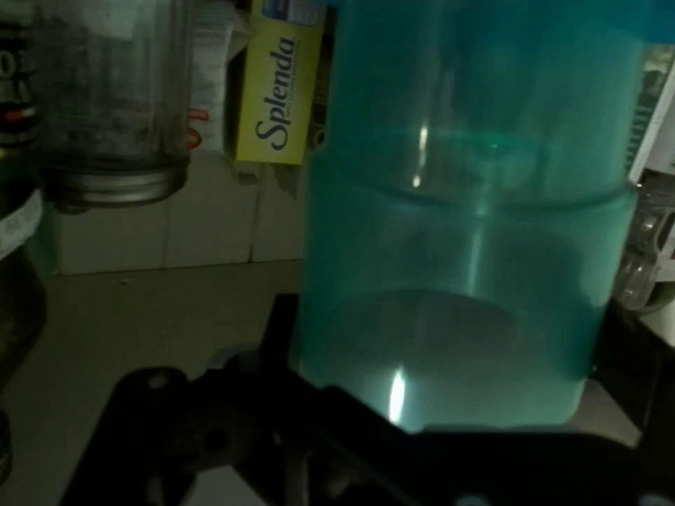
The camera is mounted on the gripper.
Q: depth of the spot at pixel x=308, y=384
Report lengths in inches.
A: 4.0 inches, roughly.
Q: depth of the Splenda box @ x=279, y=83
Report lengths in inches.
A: 12.8 inches, roughly.
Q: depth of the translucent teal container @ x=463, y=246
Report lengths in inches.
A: 4.9 inches, roughly.
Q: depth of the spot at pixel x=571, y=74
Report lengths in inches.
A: 4.7 inches, roughly.
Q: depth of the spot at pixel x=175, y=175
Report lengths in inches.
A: 8.2 inches, roughly.
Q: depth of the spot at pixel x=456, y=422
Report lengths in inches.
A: 5.3 inches, roughly.
